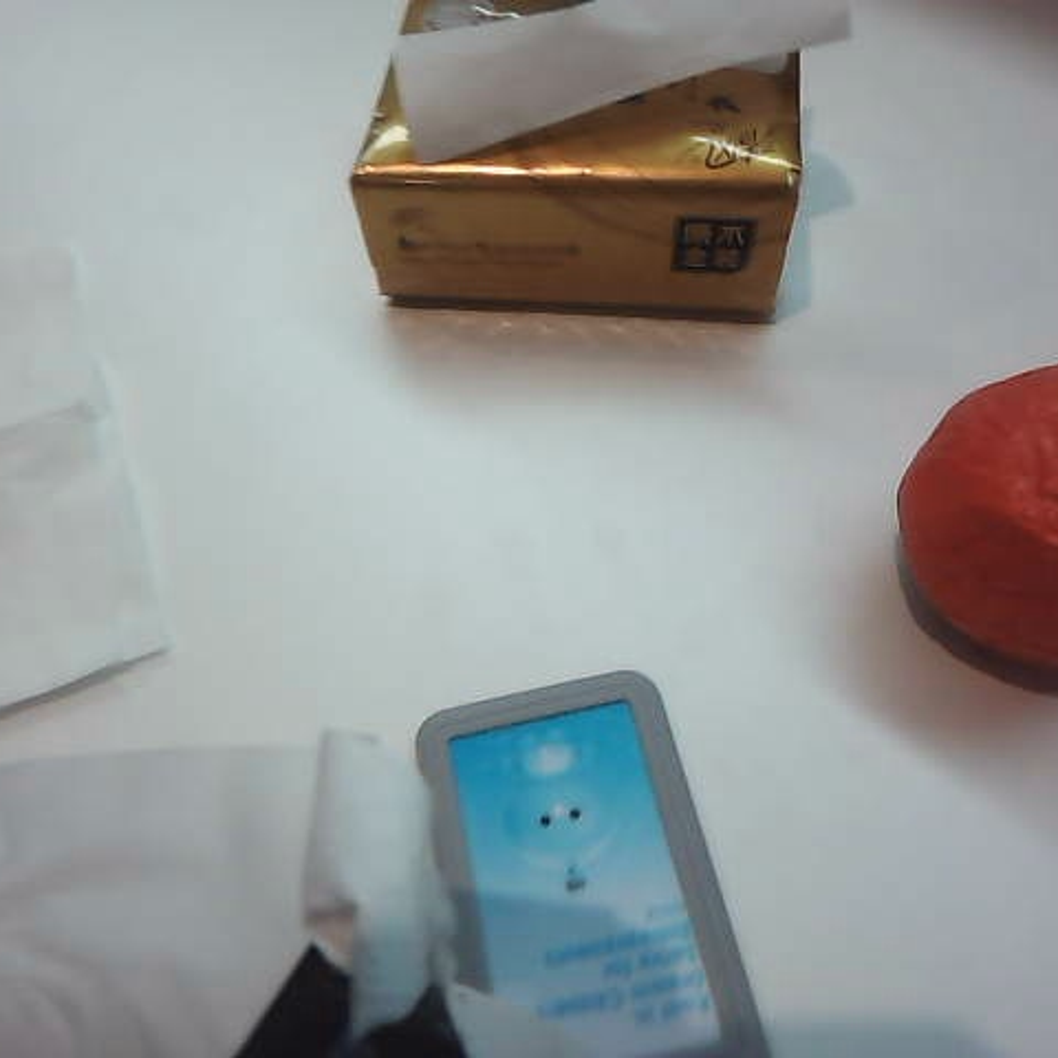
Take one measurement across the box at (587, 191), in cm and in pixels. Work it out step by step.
Actual size ≈ 13.2 cm
Edge pixels: (354, 197), (799, 186)
Size in pixels = √((799 − 354)² + (197 − 186)²) = 445 px
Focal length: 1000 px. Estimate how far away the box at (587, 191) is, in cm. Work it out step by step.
Depth = focal length × actual size ÷ size in pixels = 1000 × 13.2 ÷ 445 = 29.7 cm
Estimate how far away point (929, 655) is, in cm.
27.0
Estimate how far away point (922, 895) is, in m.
0.239
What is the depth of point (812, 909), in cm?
24.0
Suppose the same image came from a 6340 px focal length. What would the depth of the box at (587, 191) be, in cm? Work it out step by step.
Depth = focal length × actual size ÷ size in pixels = 6340 × 13.2 ÷ 445 = 188.1 cm
